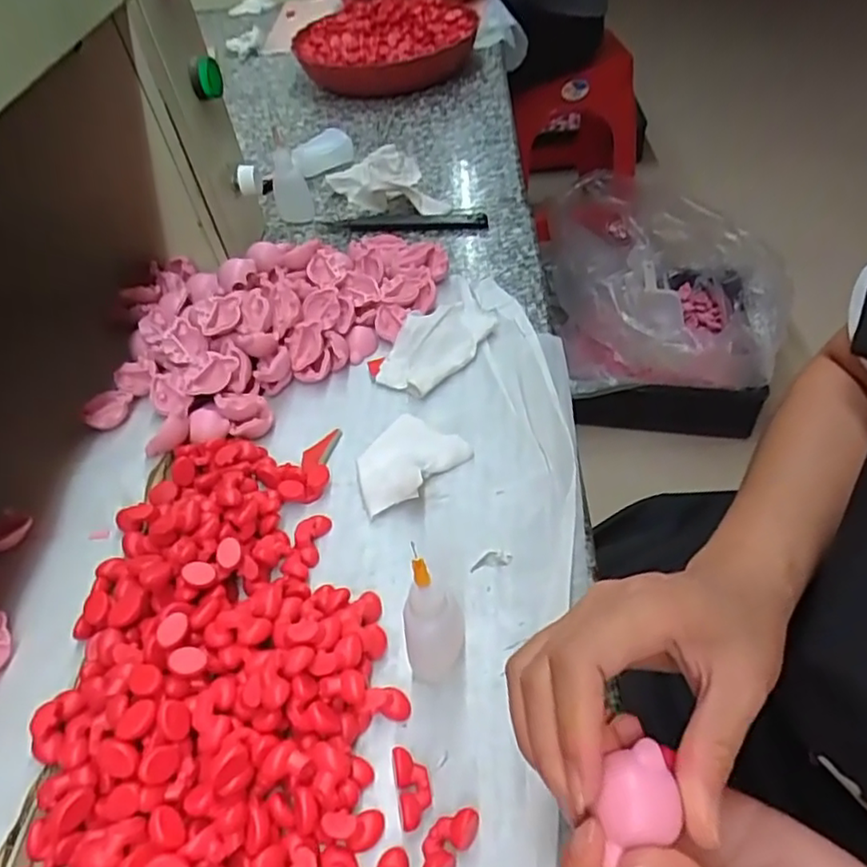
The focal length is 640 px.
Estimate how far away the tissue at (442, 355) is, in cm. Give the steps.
Edge pixels: (462, 302), (400, 390)
Physical size ≈ 7.6 cm
Size in the image = √((462 - 400)² + (390 - 302)²) = 108 px
Distance = focal length × physical size / size in the image = 640 × 7.6 / 108 = 45.0 cm
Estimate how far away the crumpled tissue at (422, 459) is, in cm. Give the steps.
Edge pixels: (367, 513), (466, 441)
Physical size ≈ 7.4 cm
Size in the image = √((466 - 367)² + (513 - 441)²) = 122 px
Distance = focal length × physical size / size in the image = 640 × 7.4 / 122 = 38.8 cm
